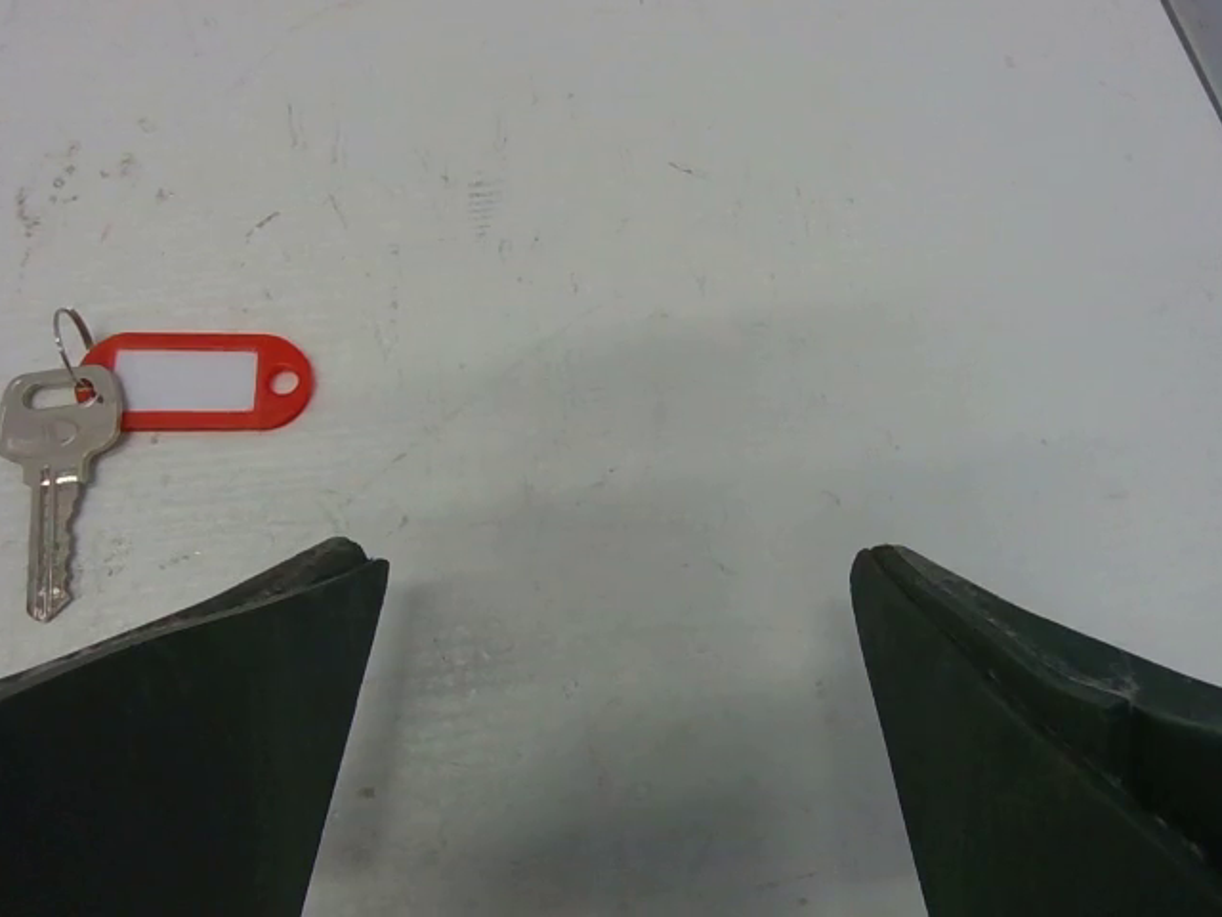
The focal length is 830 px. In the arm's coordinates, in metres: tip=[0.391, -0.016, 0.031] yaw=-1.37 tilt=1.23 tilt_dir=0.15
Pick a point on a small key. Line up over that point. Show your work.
Small key: at (48, 438)
Spot straight below the gripper: (592, 596)
Error right in the picture ≈ -0.118 m
Error up in the picture ≈ 0.031 m
Picture right, in the arm's axes = (cos(yaw), sin(yaw)) = (cos(-1.37), sin(-1.37)) = (0.199, -0.980)
Picture up, in the arm's axes = (-sin(yaw), cos(yaw)) = (0.980, 0.199)
Move = error right × picture right + error up × picture up = -0.118 × (0.199, -0.980) + 0.031 × (0.980, 0.199) = (0.007, 0.122) m
Target = tip + move = (0.391, -0.016) + (0.007, 0.122) = (0.398, 0.106) m
Distance to move = √(0.007² + 0.122²) = 0.122 m
Lined up to begin with (within 0.02 m)? 0.122 ≥ 0.02, so no
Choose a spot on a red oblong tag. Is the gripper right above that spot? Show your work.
Red oblong tag: at (279, 358)
Spot straight below the gripper: (592, 596)
Error right in the picture ≈ -0.073 m
Error up in the picture ≈ 0.054 m
Picture right, in the arm's axes = (cos(yaw), sin(yaw)) = (cos(-1.37), sin(-1.37)) = (0.199, -0.980)
Picture up, in the arm's axes = (-sin(yaw), cos(yaw)) = (0.980, 0.199)
Move = error right × picture right + error up × picture up = -0.073 × (0.199, -0.980) + 0.054 × (0.980, 0.199) = (0.038, 0.082) m
Target = tip + move = (0.391, -0.016) + (0.038, 0.082) = (0.429, 0.066) m
Distance to move = √(0.038² + 0.082²) = 0.090 m
Lined up (within 0.02 m)? 0.090 ≥ 0.02, so no
